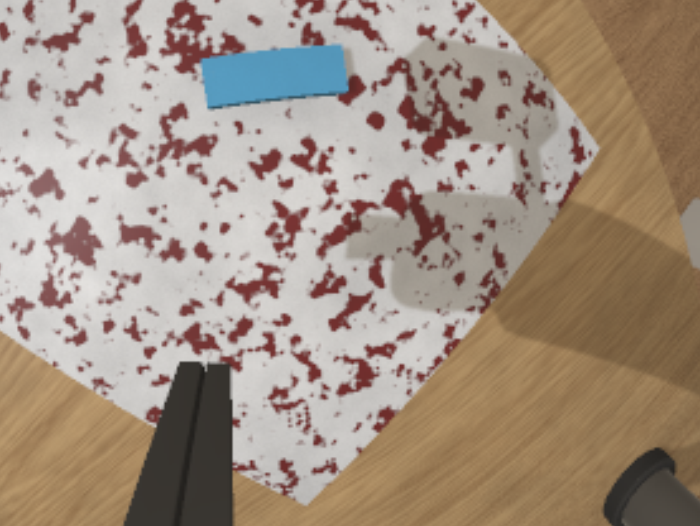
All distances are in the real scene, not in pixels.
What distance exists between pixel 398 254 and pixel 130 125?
147mm

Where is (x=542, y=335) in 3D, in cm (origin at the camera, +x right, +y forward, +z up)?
(12.6, 28.0, -4.3)

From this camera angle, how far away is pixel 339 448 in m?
0.262

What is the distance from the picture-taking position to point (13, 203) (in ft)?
0.591

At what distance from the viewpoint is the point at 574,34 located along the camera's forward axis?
236 mm

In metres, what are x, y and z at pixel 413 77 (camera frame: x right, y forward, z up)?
(0.034, 0.218, 0.093)

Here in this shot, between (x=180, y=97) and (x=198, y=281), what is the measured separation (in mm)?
90

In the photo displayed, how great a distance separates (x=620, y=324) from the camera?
300 mm

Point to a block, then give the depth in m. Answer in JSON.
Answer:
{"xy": [274, 77], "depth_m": 0.187}

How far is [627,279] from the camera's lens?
11.44 inches

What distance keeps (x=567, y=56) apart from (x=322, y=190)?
172 mm

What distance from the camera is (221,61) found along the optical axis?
17.9 centimetres

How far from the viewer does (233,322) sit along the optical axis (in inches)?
8.86

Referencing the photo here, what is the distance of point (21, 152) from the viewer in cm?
17.6
